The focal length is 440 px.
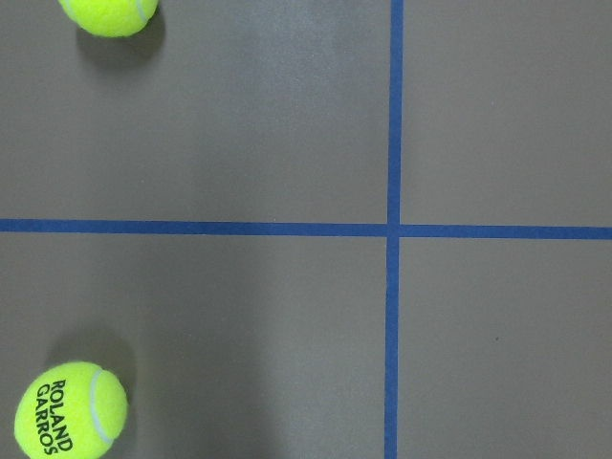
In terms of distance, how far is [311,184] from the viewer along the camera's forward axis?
1.148 ft

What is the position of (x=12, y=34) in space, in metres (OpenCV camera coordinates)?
(-0.233, -0.154, 0.349)

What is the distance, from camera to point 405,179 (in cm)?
35.1

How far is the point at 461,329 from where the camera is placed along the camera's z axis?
349 millimetres

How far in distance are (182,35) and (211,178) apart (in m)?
0.116

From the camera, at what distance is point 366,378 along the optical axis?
0.347 meters

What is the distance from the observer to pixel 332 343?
0.347 metres

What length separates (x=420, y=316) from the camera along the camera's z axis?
0.349 meters

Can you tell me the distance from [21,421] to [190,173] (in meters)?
0.201

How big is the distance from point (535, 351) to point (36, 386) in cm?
36.5

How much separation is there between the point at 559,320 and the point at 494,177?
12.5 centimetres

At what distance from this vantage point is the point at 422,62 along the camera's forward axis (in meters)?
0.354

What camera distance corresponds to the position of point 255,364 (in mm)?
345

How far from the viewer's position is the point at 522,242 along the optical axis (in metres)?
0.352

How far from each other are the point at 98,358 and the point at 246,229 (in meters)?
0.152

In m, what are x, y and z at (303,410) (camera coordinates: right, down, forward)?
(-0.002, 0.143, 0.345)

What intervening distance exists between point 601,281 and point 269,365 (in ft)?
0.898

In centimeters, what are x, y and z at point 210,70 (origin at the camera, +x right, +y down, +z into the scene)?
(-7.6, -12.5, 35.0)
